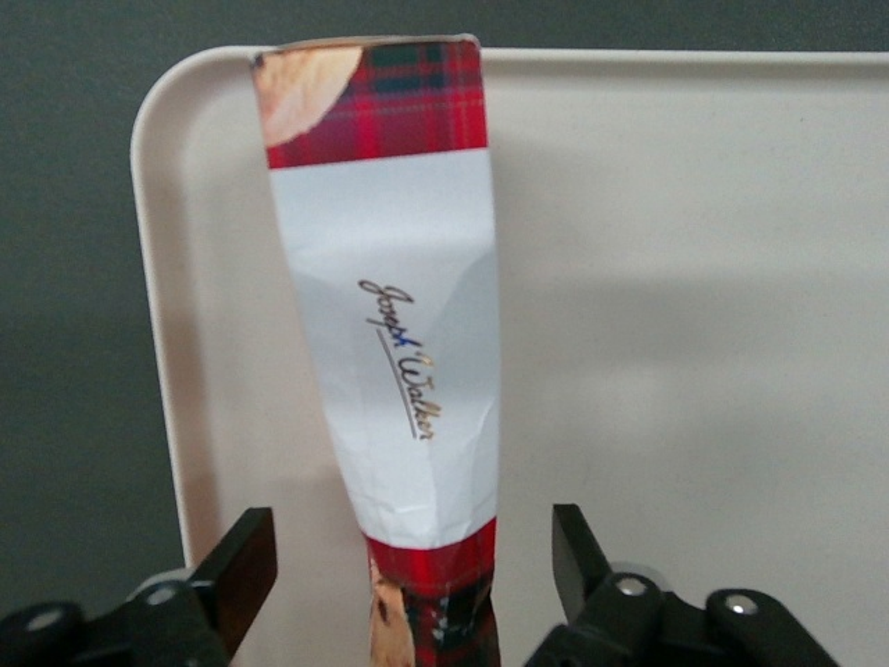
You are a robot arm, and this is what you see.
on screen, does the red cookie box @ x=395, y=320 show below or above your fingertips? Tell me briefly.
In the frame, the red cookie box @ x=395, y=320 is above the fingertips.
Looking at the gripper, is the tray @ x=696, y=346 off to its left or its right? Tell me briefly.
Confirmed: right.
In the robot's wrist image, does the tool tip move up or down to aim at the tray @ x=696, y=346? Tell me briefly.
Up, as the camera sees it.
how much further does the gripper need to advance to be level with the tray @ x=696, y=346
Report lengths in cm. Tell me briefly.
4cm more.
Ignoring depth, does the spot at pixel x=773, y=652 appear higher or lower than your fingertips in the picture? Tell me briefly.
In the picture, the spot at pixel x=773, y=652 appears lower than the fingertips.
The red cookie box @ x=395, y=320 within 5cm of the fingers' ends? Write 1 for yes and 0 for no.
0
